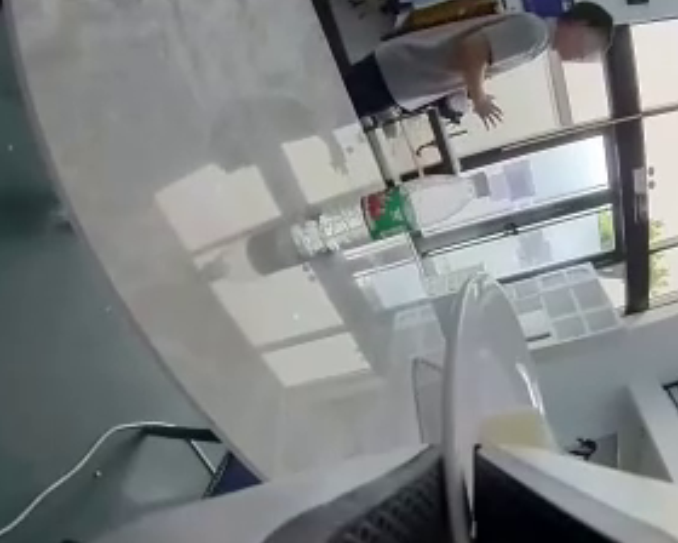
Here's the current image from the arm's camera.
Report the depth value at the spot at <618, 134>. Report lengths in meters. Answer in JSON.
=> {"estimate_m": 2.850}
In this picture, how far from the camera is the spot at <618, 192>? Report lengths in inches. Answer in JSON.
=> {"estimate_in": 122.9}
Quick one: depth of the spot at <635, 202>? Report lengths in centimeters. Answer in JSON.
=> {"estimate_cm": 309.6}
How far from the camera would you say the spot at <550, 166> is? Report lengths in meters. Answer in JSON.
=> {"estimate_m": 3.278}
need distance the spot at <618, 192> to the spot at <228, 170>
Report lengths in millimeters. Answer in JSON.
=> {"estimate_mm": 4194}
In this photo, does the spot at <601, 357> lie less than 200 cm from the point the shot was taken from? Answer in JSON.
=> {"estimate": false}
